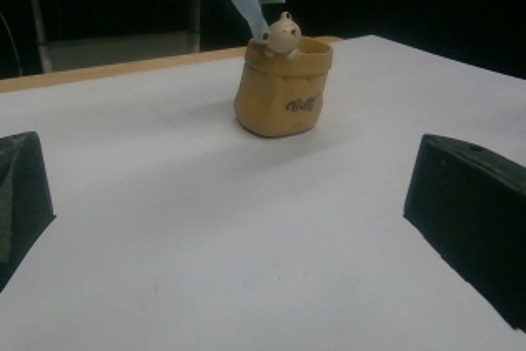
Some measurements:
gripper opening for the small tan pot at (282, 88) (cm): 10.8
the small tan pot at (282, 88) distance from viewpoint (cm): 46.3
